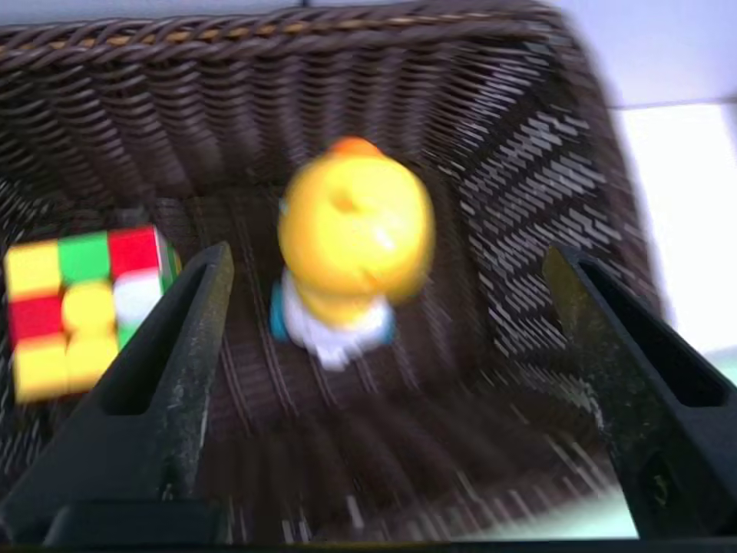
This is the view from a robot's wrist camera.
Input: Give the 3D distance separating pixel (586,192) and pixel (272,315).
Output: 16 cm
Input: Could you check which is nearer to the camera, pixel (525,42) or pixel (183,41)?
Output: pixel (183,41)
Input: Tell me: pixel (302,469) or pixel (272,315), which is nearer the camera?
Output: pixel (302,469)
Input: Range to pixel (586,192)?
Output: 21 cm
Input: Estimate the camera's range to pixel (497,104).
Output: 24 cm
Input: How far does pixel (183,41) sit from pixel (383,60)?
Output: 8 cm
